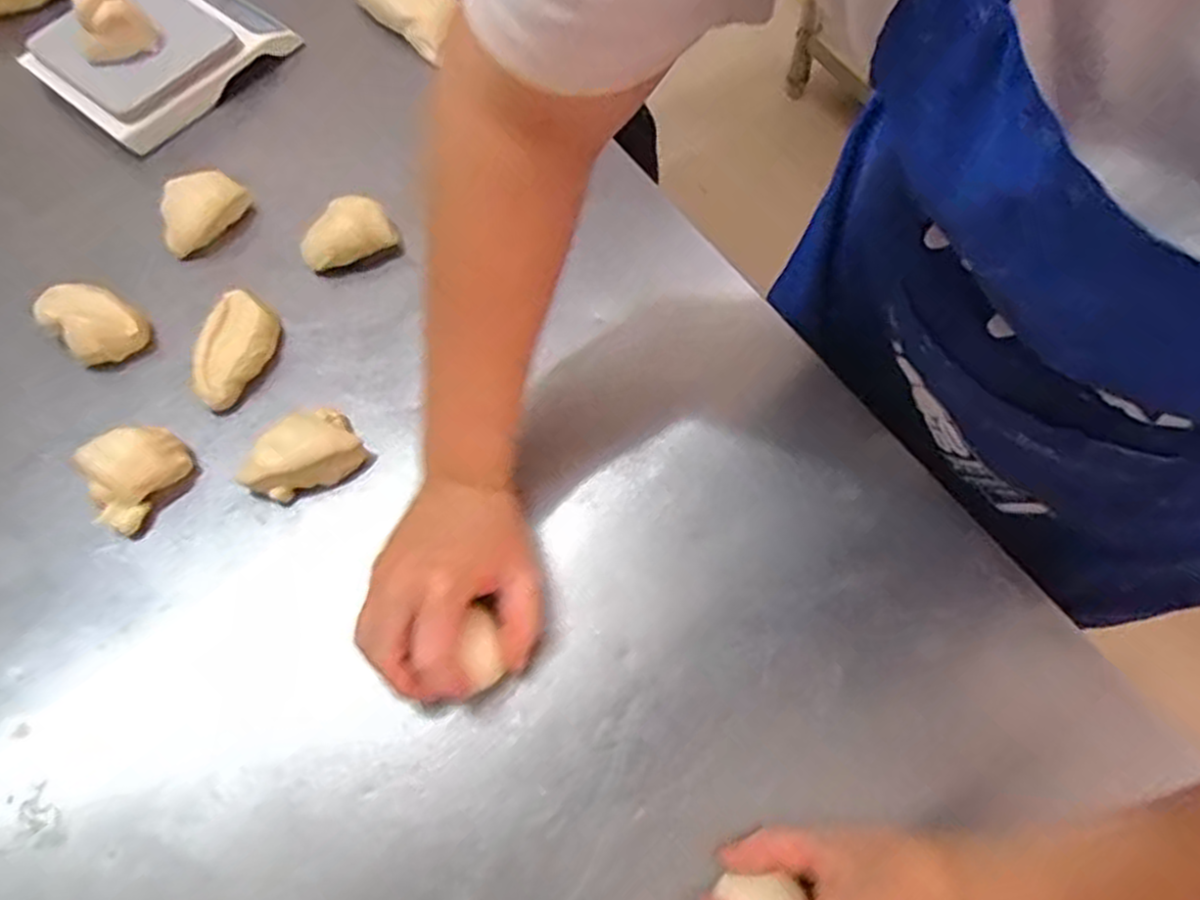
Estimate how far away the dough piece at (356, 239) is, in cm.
57.7
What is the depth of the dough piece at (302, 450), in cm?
50.5
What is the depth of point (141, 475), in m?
0.49
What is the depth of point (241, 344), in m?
0.53
